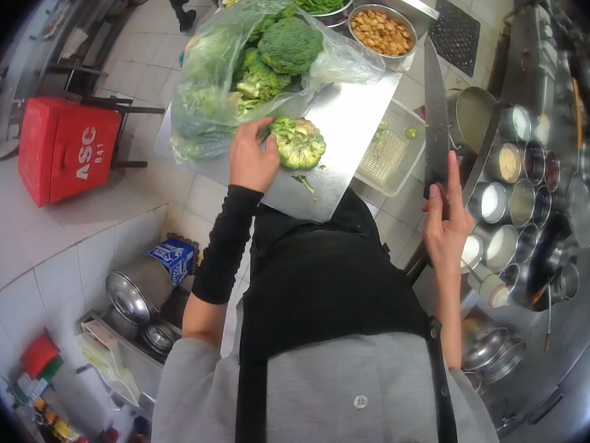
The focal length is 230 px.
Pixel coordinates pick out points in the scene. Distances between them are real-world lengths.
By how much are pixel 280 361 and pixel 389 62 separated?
2.084ft

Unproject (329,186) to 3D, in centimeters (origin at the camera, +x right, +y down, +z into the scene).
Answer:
(8.3, -8.4, 53.8)

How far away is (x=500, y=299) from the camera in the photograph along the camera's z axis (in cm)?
39.0

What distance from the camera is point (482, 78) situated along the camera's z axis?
42.88 inches

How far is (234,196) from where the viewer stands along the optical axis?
32.6cm

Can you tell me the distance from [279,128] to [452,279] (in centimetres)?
43.2

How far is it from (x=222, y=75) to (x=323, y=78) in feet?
0.572

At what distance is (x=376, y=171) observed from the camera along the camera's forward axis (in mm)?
1031

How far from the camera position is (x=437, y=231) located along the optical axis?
27.5 cm

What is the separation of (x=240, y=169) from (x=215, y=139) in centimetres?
14.8

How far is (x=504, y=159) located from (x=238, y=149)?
2.488 ft

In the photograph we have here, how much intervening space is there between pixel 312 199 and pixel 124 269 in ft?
4.503

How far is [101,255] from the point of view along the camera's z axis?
992 millimetres

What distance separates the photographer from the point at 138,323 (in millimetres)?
1079

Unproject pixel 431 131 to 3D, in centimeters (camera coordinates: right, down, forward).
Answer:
(18.8, -12.7, 25.7)

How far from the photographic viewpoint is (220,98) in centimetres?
31.8

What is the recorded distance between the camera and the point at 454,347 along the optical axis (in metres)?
0.292

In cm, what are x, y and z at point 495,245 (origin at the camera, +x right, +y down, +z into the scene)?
(66.8, 7.5, 53.3)
